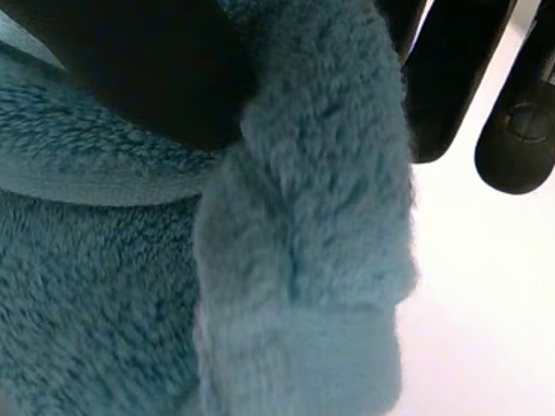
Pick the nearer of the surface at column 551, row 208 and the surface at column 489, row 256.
the surface at column 489, row 256
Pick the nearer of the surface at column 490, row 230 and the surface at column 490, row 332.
the surface at column 490, row 332
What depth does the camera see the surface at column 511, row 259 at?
approx. 30.7cm
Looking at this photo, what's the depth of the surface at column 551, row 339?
approx. 28.4cm
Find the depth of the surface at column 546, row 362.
approx. 27.2cm
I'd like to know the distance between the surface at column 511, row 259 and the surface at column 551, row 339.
approx. 4.5cm
